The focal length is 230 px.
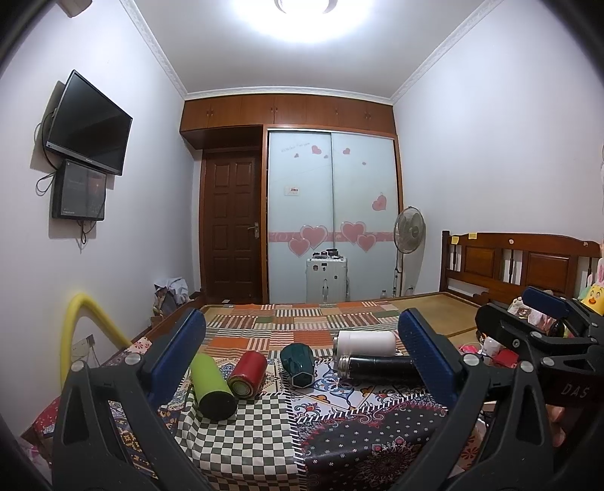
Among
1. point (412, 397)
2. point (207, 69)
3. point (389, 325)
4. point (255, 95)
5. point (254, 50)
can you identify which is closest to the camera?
point (412, 397)

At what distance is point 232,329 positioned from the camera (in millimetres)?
1126

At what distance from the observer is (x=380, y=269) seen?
8.097ft

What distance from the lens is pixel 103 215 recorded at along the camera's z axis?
1.01m

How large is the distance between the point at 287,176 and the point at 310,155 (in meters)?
0.34

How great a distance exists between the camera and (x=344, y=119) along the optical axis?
7.749ft

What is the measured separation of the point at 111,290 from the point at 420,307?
2.09 m

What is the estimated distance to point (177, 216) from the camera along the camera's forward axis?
237.5 cm

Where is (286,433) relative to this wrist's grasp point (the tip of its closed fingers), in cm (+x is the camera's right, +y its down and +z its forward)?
(-2.4, 25.6, 13.7)

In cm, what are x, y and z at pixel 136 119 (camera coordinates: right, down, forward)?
(-131.8, -98.5, 129.3)

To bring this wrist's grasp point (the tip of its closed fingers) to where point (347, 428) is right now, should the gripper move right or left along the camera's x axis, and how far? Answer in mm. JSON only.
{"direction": "right", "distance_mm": 70}

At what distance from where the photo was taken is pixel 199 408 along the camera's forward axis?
27.2 centimetres

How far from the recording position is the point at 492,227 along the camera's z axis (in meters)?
1.15

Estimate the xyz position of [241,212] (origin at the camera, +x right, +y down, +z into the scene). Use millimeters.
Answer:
(-792, -397, 2919)

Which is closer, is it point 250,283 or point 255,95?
point 255,95

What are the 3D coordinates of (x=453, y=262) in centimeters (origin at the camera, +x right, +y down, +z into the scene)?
(122.4, 15.2, 158.2)

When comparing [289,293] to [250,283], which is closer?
[289,293]

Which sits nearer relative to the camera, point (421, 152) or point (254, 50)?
point (254, 50)

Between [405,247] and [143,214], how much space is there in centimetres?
232.0

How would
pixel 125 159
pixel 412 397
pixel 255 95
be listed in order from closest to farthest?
pixel 412 397
pixel 125 159
pixel 255 95

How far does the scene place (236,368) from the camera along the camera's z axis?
383 mm

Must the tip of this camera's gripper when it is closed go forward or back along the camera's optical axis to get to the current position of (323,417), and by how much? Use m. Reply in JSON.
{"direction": "forward", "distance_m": 0.174}

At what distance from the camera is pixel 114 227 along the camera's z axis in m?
1.21

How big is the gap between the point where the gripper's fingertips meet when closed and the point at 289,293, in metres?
2.33

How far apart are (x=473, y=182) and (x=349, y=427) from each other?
172.6cm

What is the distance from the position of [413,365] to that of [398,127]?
273.2 cm

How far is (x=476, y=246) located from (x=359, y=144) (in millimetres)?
1695
